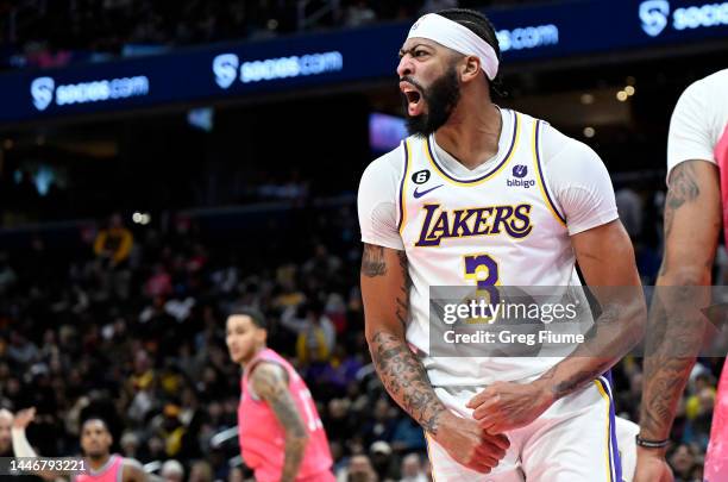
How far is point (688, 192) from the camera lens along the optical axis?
9.47ft

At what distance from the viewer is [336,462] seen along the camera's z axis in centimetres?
1224

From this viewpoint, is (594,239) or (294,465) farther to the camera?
(294,465)

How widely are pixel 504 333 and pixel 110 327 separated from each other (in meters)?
14.9

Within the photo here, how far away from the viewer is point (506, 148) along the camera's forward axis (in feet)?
13.5

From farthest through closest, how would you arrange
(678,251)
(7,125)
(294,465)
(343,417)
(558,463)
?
(7,125)
(343,417)
(294,465)
(558,463)
(678,251)

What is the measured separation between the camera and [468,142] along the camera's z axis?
418cm

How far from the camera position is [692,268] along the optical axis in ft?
9.30

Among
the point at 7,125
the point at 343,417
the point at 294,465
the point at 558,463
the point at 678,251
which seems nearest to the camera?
the point at 678,251

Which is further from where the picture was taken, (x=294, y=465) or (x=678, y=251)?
(x=294, y=465)

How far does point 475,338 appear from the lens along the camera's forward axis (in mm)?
4051

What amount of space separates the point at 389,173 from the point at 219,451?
894 centimetres

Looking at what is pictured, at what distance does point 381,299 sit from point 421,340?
19 centimetres

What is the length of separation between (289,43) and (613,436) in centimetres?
1269

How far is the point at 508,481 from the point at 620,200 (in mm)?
12196

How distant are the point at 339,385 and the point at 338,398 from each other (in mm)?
544

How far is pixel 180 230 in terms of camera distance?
20.5 m

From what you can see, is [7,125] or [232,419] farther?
[7,125]

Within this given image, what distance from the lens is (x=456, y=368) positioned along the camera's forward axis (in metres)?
4.05

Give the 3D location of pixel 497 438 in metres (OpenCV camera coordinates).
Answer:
(0.39, 0.58, 3.77)

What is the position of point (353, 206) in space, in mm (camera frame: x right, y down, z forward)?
(-153, -521, 19359)

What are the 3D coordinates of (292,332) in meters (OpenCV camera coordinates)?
(-0.86, 1.10, 15.37)

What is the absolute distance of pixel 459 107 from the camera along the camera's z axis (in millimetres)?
4195
